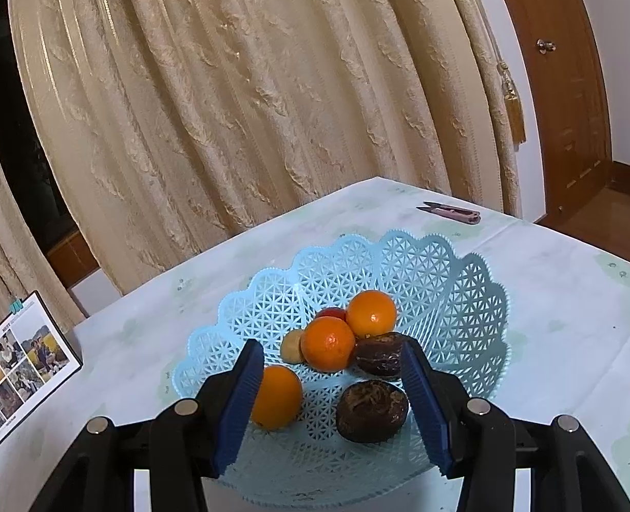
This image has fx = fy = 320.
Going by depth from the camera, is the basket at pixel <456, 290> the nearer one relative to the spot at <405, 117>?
Yes.
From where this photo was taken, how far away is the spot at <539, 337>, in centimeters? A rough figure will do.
17 centimeters.
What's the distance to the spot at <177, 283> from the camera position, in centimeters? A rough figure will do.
47 centimeters.
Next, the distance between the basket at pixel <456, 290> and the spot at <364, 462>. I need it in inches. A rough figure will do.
5 inches.
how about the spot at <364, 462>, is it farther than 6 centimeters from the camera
Yes.
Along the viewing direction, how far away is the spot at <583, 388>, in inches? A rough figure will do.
5 inches.
